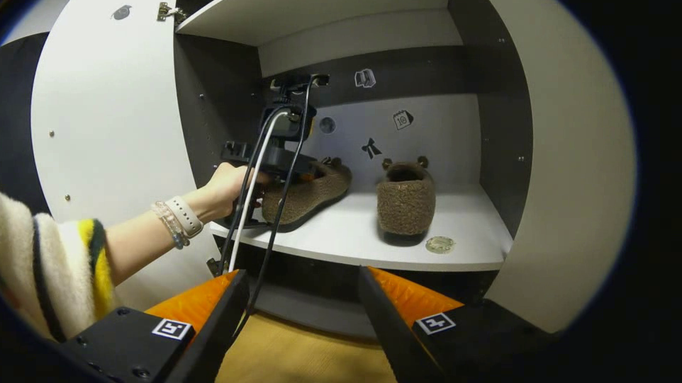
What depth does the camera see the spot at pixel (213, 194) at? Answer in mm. 240 mm
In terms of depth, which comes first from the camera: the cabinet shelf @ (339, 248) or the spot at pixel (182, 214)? the spot at pixel (182, 214)
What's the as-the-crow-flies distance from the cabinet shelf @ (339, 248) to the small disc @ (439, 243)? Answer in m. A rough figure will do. 0.13 m
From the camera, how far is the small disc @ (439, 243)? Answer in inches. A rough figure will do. 10 in
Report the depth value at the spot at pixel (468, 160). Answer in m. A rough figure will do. 0.42 m
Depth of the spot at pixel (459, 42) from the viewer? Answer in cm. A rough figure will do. 32 cm
